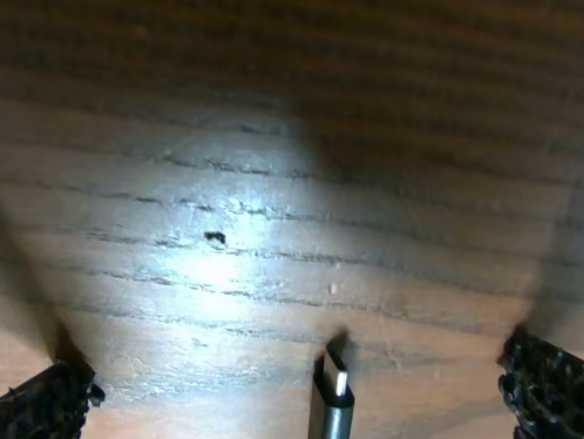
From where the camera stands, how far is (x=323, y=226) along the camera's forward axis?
0.073m

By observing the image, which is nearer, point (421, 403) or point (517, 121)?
point (517, 121)

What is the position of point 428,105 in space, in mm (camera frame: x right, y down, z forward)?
(19, -16, 62)

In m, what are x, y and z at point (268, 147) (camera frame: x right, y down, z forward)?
(-0.003, -0.010, 0.064)

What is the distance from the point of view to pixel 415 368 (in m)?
0.097

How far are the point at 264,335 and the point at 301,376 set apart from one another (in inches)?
0.63

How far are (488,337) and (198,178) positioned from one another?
0.221ft

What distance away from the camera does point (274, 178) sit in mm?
67

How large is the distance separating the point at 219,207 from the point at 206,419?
0.062 meters

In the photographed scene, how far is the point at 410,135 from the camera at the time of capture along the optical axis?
0.064 m

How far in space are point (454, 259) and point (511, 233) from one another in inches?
0.40

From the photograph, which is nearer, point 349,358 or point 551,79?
point 551,79

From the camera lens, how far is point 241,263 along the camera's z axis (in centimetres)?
7.7

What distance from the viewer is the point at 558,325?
0.298ft

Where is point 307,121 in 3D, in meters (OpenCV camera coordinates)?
(0.002, -0.013, 0.062)

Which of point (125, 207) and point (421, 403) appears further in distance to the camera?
point (421, 403)

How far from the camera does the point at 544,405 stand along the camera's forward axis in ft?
0.272

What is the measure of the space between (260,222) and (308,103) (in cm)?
2.1

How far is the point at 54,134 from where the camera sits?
0.060 meters

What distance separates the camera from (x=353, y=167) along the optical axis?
6.7cm

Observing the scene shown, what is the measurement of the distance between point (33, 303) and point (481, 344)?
8.9cm
